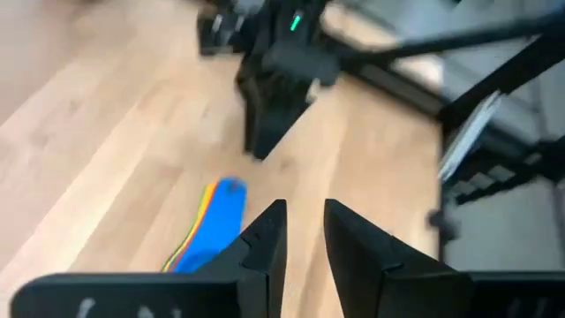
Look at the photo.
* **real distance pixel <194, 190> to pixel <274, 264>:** 0.311 meters
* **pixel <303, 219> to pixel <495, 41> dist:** 0.368 meters
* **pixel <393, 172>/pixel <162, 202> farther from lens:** pixel <393, 172>
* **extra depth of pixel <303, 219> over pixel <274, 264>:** 0.320 meters
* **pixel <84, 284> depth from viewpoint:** 0.034 meters
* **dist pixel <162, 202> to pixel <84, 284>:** 0.323 meters
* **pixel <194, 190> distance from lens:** 0.352 meters
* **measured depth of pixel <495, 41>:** 0.398 meters
